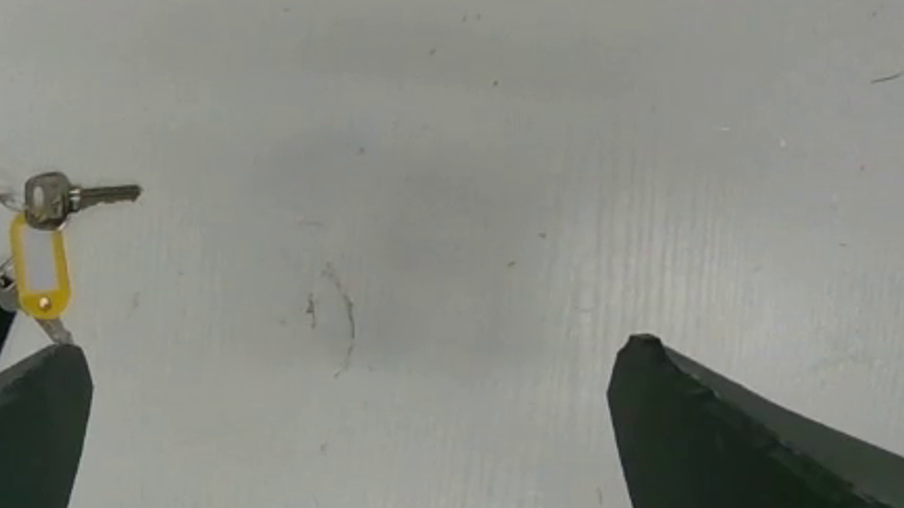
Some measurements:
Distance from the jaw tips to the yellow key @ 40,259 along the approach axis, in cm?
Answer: 17.1
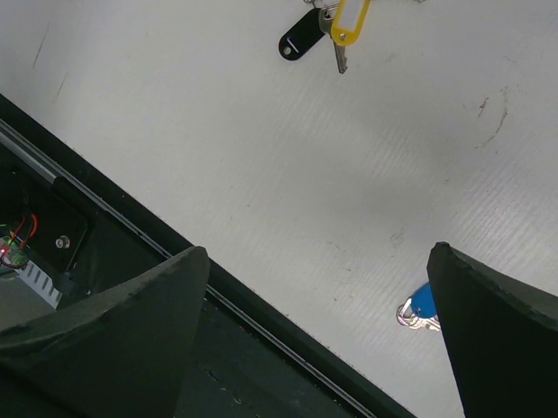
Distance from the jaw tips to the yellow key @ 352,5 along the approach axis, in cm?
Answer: 23.0
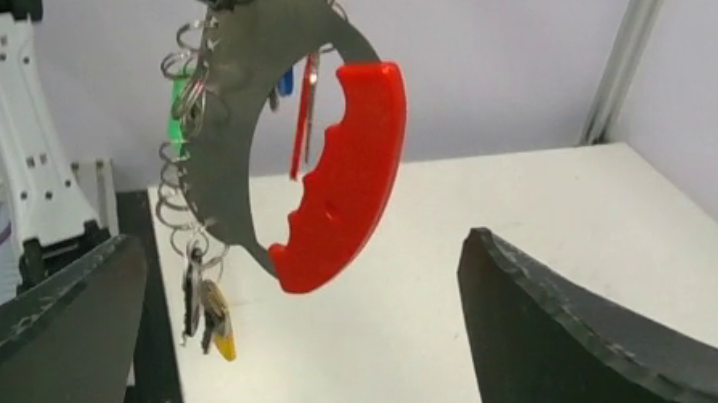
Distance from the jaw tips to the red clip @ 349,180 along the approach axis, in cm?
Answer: 4.9
